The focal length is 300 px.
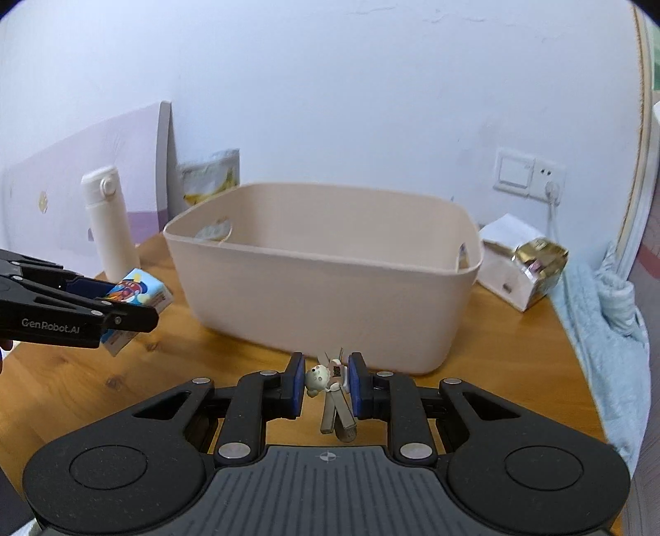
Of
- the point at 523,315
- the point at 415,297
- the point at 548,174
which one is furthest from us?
the point at 548,174

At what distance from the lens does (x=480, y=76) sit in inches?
17.59

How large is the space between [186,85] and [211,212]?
0.53 m

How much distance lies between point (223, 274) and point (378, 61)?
1.776ft

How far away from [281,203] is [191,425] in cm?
38.3

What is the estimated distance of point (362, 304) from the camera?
0.22 meters

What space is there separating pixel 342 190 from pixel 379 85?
324mm

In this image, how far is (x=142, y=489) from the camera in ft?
0.13

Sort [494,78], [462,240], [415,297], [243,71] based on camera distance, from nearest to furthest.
[415,297], [462,240], [494,78], [243,71]

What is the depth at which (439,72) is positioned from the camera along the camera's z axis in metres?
0.47

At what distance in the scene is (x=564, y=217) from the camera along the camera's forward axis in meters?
0.54

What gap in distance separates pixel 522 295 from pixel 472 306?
72mm

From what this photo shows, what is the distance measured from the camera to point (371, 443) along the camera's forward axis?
0.21 metres

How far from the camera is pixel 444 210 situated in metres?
0.35

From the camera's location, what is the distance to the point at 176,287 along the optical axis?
1.315 ft

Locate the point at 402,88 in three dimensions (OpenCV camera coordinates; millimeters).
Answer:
(152, -403, 509)

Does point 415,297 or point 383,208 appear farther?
point 383,208

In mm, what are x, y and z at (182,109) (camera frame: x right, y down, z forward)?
(-369, -465, 629)

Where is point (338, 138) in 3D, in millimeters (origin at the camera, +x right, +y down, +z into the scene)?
(24, -323, 601)

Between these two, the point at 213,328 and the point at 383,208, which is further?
the point at 383,208

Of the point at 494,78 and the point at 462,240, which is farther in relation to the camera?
the point at 494,78

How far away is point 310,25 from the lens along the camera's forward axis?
468mm

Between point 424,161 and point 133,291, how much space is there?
585 mm
